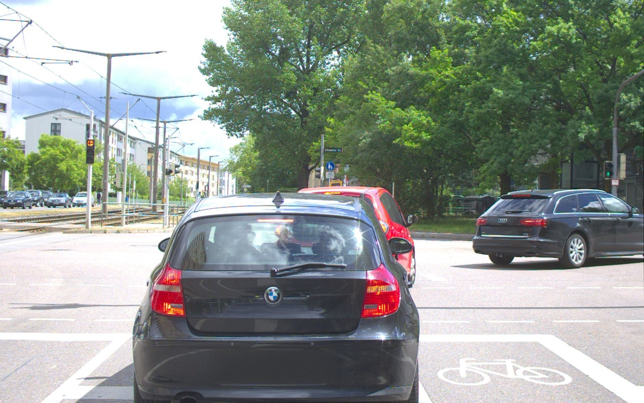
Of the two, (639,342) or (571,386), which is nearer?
(571,386)

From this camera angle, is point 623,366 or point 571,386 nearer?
point 571,386

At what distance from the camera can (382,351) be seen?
20.2 feet

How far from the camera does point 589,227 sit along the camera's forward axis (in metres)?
21.0

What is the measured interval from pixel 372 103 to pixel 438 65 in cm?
790

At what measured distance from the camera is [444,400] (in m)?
8.11

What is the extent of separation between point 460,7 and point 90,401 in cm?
4800

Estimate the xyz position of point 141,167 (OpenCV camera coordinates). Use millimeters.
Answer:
(-7388, -1246, 47521)

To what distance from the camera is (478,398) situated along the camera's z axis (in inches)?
319

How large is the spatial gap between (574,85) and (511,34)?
3.19 metres

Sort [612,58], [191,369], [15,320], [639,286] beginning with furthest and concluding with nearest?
1. [612,58]
2. [639,286]
3. [15,320]
4. [191,369]

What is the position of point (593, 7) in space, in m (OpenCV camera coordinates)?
(11.86, -8.15, 49.82)

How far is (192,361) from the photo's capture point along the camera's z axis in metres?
6.31

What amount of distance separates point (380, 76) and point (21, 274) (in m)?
40.9

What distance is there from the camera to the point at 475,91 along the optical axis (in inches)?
1986

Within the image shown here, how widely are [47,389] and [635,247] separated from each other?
1564 cm

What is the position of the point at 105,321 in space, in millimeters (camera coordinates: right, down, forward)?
(-2279, 1311, 12237)

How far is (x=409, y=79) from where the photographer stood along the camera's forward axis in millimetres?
53320

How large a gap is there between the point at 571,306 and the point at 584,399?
20.4 feet

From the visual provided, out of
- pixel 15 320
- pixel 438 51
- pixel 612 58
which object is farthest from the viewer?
pixel 438 51

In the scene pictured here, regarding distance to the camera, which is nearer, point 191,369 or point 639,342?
point 191,369

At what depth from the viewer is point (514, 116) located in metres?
46.9

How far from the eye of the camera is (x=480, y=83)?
166 feet
